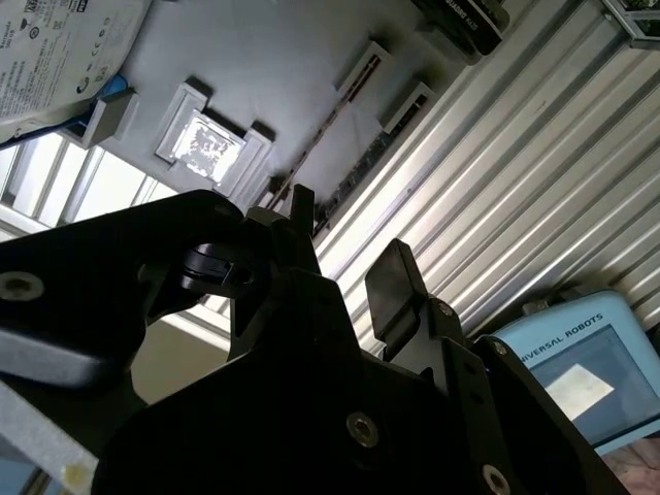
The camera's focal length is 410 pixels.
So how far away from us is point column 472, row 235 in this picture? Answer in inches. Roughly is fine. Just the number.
13
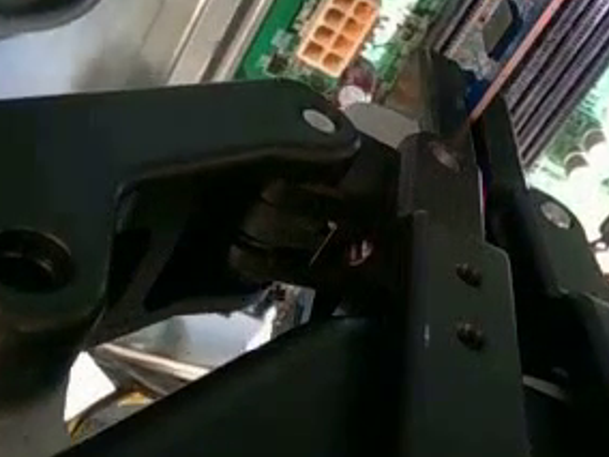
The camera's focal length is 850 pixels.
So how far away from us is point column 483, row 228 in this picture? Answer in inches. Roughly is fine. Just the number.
5
